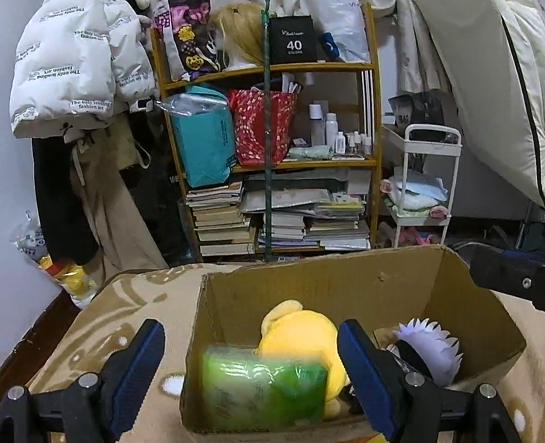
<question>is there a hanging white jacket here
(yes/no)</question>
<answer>Yes</answer>
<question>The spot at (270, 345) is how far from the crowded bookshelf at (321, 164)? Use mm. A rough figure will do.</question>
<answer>Close to 745 millimeters.</answer>
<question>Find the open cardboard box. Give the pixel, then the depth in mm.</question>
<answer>(322, 267), 243 millimeters</answer>
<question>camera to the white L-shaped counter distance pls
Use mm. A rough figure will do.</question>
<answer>I can't tell, because I don't see any white L-shaped counter.</answer>
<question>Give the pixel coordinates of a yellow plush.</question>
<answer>(300, 329)</answer>
